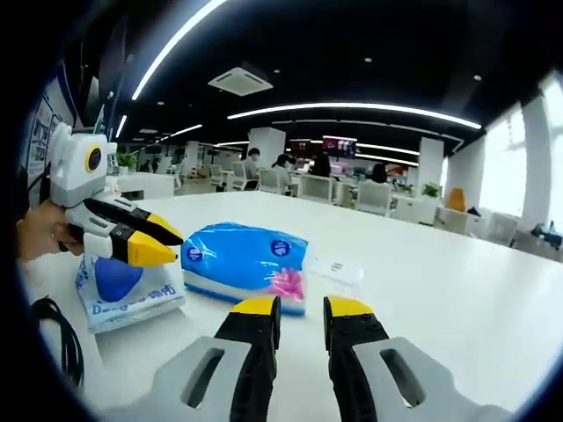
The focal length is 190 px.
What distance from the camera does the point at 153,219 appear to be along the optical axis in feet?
0.511

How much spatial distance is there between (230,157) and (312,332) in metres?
5.268

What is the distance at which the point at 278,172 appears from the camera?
116.37 inches

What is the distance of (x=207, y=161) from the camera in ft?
15.706

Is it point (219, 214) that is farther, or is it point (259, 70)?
point (259, 70)

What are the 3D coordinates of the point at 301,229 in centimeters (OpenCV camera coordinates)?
(0.6, 3.9, 46.3)

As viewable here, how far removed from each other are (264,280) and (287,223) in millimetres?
335

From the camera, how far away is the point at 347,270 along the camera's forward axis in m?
0.277

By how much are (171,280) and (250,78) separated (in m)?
3.531

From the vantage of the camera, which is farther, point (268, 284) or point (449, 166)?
point (449, 166)

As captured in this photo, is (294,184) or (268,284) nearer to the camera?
(268,284)

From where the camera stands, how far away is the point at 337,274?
263 millimetres

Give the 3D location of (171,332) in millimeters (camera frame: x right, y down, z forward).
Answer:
(-110, 103, 110)

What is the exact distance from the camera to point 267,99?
368.9 cm

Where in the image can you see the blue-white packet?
(123, 290)

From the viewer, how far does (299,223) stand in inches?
20.45

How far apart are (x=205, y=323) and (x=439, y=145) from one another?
5718 millimetres

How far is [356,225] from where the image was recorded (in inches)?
22.59
